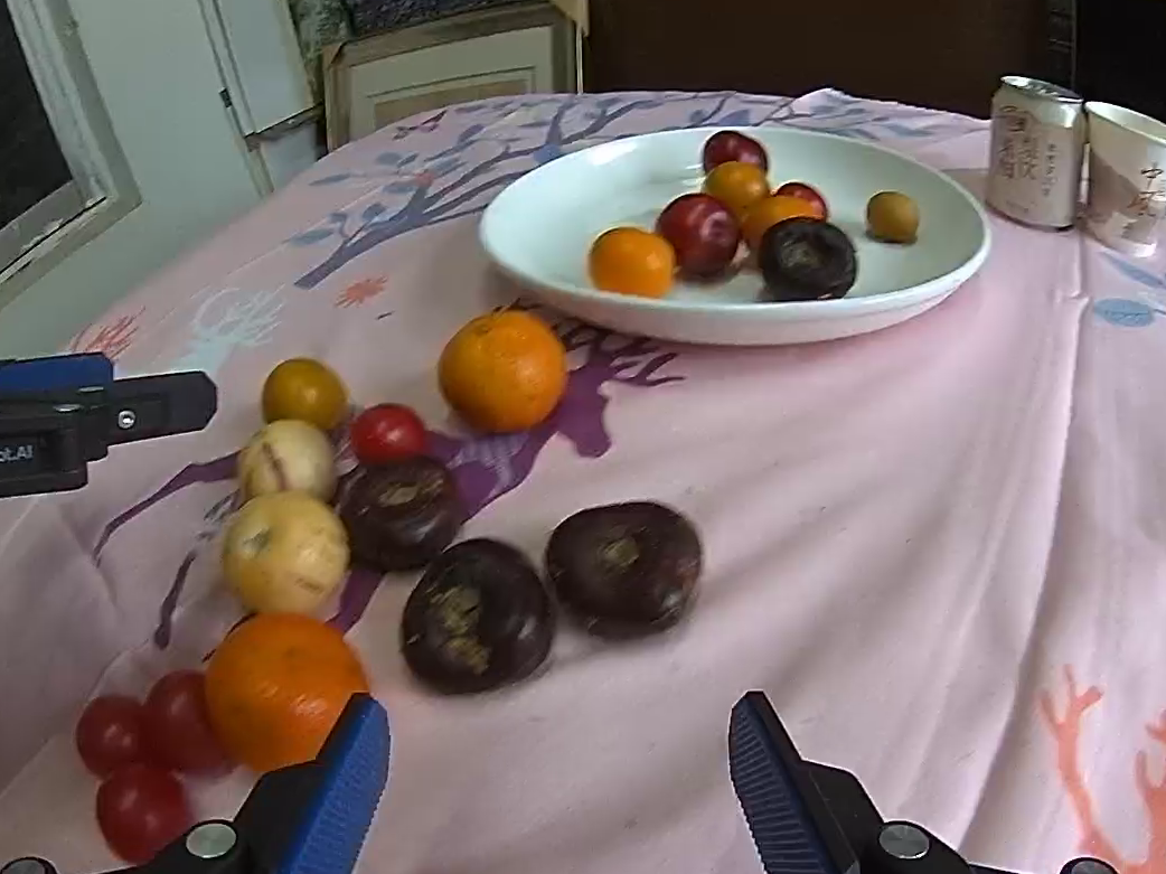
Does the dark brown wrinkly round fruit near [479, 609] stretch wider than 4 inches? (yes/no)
No
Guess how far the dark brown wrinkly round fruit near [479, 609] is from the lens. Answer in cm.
18.2 centimetres
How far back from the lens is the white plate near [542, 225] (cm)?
35.4 centimetres
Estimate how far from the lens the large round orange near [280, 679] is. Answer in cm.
15.7 centimetres
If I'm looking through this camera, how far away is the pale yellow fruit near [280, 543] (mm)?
198 millimetres
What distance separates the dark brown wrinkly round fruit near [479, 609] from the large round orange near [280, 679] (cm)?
5.6 centimetres
